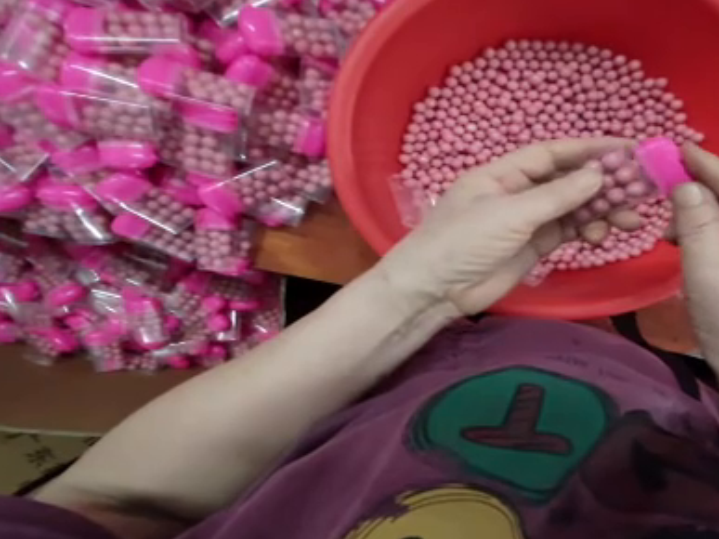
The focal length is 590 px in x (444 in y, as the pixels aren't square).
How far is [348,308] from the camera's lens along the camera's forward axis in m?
0.29

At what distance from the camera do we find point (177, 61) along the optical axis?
0.45m

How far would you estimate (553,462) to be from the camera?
19.1 cm

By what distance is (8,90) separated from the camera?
0.48 m

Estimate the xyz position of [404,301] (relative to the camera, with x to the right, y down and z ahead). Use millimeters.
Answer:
(22, 21, 284)

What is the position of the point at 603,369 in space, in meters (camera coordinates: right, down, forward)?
(0.116, 0.063, 0.260)

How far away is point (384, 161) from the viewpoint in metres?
0.51

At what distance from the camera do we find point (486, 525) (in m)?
0.16

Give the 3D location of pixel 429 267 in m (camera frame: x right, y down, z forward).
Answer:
(0.033, -0.001, 0.273)

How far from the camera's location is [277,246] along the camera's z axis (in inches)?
22.36

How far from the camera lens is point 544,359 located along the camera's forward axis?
0.875 ft

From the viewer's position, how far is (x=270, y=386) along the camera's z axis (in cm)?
29.0

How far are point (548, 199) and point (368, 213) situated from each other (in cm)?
18.8

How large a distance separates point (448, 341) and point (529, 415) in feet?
0.49
